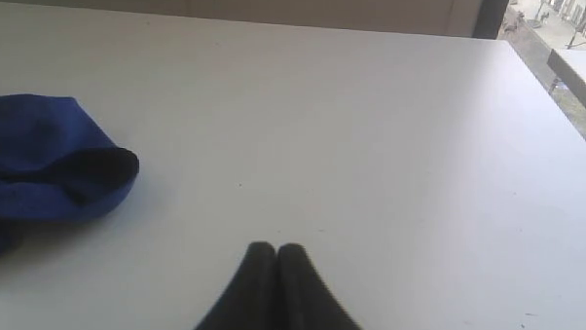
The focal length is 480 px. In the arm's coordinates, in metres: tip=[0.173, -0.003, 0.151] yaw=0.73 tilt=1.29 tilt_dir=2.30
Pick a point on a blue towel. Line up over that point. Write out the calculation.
Blue towel: pixel (39, 163)
Spot straight below the gripper: below the picture
Error right in the picture: about -0.183 m
Error up in the picture: about 0.230 m
Picture right, in the arm's axes = (cos(yaw), sin(yaw)) = (cos(0.73), sin(0.73)) = (0.745, 0.667)
Picture up, in the arm's axes = (-sin(yaw), cos(yaw)) = (-0.667, 0.745)
Move = error right * picture right + error up * picture up = -0.183 * (0.745, 0.667) + 0.230 * (-0.667, 0.745) = (-0.290, 0.049) m
Goal = tip + move = (0.173, -0.003) + (-0.290, 0.049) = (-0.117, 0.046) m
Distance to move = sqrt((-0.290)^2 + 0.049^2) = 0.294 m
Lined up before the move (within 0.02 m)? 0.294 >= 0.02, so no
